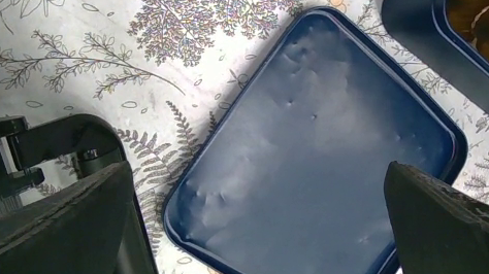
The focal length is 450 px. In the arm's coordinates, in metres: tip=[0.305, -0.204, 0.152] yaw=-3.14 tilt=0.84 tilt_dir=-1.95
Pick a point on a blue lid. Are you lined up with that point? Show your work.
Blue lid: at (275, 206)
Spot straight below the gripper: (178, 125)
Offset right in the picture ~ 0.067 m
Offset up in the picture ~ -0.060 m
Picture right, in the arm's axes = (cos(yaw), sin(yaw)) = (cos(-3.14), sin(-3.14)) = (-1.000, -0.002)
Picture up, in the arm's axes = (-sin(yaw), cos(yaw)) = (0.002, -1.000)
Move = offset right * picture right + offset up * picture up = 0.067 * (-1.000, -0.002) + (-0.060) * (0.002, -1.000) = (-0.067, 0.060) m
Target = tip + move = (0.305, -0.204) + (-0.067, 0.060) = (0.238, -0.144) m
Distance to move = sqrt((-0.067)**2 + 0.060**2) = 0.090 m
Lined up (within 0.02 m)? 0.090 >= 0.02, so no
